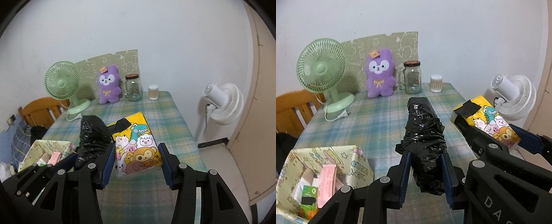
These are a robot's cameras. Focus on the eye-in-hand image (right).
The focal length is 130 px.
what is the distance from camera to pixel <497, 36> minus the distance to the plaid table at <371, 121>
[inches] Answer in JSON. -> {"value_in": 5.4}
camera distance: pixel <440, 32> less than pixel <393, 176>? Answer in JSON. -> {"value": false}
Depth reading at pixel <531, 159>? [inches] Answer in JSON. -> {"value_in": 32.7}
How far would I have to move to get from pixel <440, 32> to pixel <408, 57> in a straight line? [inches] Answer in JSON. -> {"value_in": 8.3}
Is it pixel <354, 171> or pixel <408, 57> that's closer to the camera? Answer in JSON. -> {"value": "pixel <354, 171>"}
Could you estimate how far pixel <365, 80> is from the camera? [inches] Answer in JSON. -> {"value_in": 25.4}
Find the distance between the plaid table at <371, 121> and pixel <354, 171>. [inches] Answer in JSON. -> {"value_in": 10.8}
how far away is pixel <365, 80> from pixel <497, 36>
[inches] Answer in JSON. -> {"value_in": 31.5}
